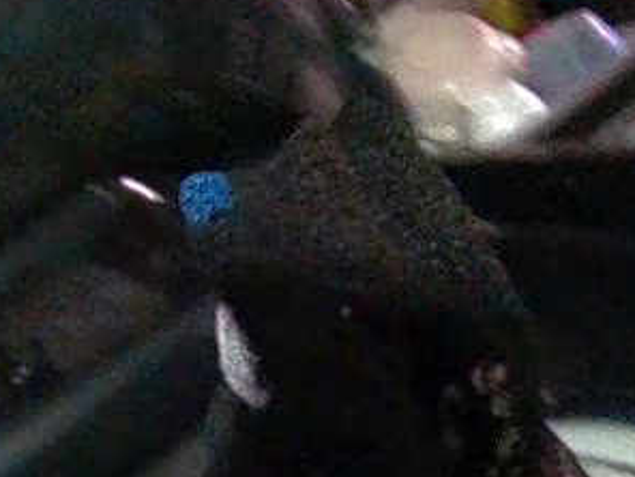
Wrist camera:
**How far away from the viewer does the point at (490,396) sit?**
Around 2.5 in.

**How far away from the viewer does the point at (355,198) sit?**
Around 2.8 in.

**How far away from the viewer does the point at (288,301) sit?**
Around 2.6 in.

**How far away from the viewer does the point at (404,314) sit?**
Around 2.4 in.

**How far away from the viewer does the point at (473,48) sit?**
Around 38.0 in.

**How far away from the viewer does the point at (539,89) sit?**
Around 37.1 in.

